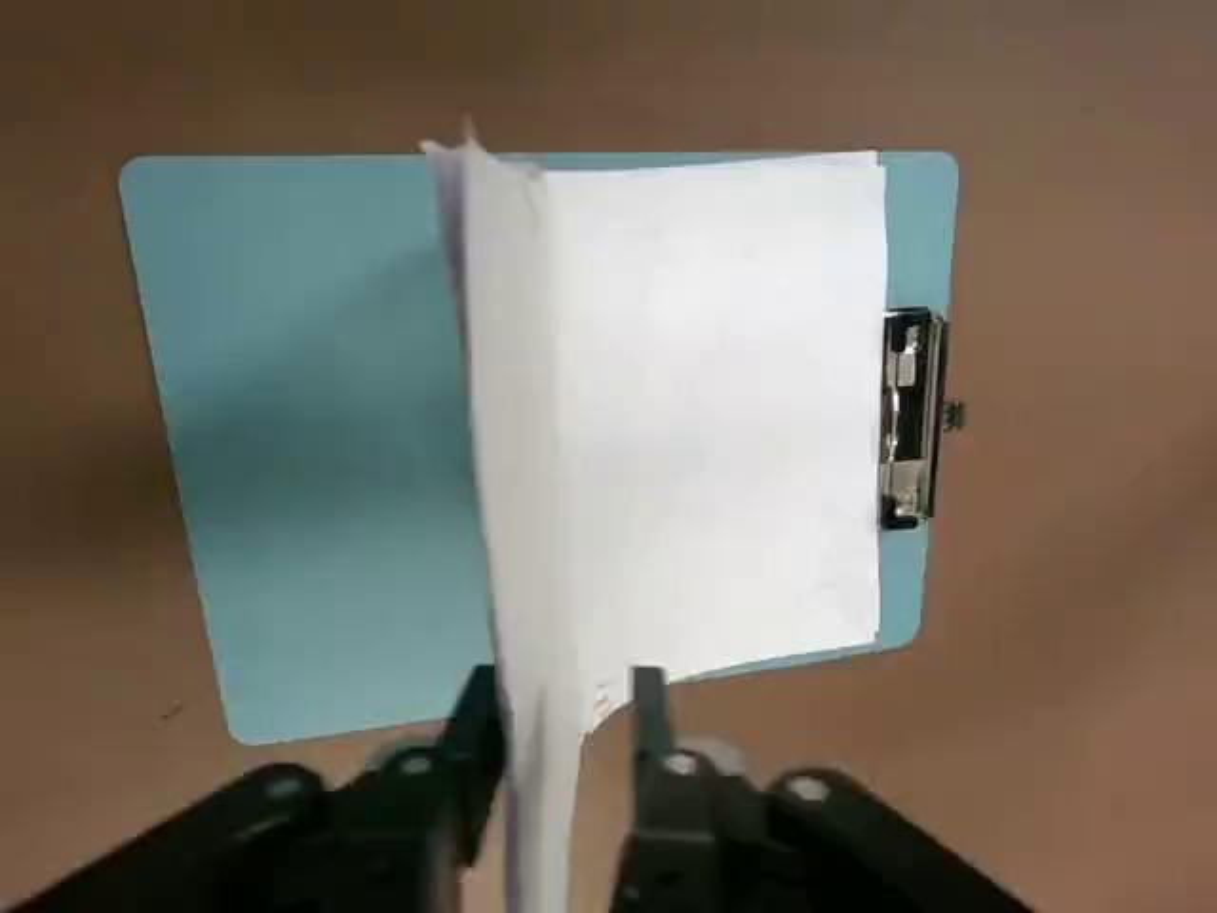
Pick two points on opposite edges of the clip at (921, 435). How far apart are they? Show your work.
Real size ≈ 9.6 cm
Edges: (919, 523), (924, 308)
Size in the image = √((924 − 919)² + (523 − 308)²) = 215 px
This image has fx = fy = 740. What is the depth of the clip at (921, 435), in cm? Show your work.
Distance = focal length × real size / size in the image = 740 × 9.6 / 215 = 33.0 cm
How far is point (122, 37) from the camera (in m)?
0.231
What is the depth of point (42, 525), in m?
0.261
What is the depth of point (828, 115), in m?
0.284
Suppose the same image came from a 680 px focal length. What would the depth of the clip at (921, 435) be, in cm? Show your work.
Distance = focal length × real size / size in the image = 680 × 9.6 / 215 = 30.4 cm
